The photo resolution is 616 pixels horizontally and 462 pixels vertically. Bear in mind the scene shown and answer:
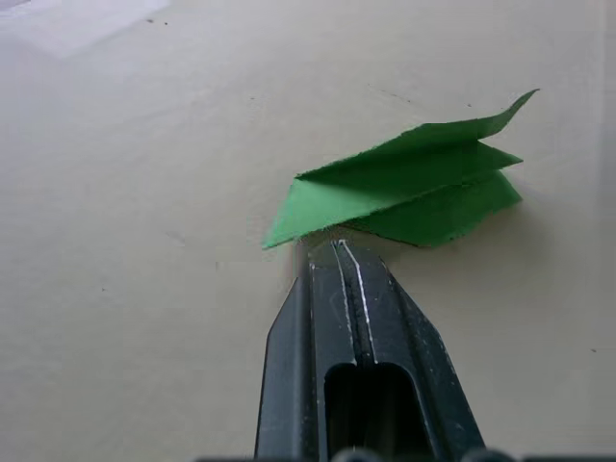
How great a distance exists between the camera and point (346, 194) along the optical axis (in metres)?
0.143

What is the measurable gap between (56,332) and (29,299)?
0.015 metres

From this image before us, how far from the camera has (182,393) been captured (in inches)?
4.38

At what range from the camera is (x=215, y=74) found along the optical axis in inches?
7.67

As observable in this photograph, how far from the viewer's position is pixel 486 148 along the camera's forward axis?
17.2 centimetres

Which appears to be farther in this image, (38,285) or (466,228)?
(466,228)

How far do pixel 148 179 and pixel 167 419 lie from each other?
0.299ft

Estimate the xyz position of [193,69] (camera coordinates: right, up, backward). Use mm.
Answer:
(-59, 82, -193)

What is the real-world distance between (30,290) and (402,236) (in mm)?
130

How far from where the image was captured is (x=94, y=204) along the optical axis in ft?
0.469

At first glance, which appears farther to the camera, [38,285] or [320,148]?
[320,148]

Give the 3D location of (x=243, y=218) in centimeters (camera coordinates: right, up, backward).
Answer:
(-2.5, 0.5, -14.8)

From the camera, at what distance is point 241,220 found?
14.7 centimetres

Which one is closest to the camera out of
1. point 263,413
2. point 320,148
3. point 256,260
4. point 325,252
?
point 263,413

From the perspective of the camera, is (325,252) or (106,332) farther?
(106,332)

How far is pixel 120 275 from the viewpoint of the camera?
12.9 centimetres

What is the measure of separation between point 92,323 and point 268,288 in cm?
5.7

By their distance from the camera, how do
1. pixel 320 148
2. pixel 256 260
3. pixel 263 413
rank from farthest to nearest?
pixel 320 148, pixel 256 260, pixel 263 413

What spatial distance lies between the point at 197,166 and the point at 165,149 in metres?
0.018

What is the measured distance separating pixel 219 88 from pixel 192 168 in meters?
0.056

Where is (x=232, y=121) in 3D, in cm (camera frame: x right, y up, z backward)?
(-3.6, 5.1, -17.9)

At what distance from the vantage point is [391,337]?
6.1cm

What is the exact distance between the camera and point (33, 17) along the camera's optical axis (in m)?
0.197
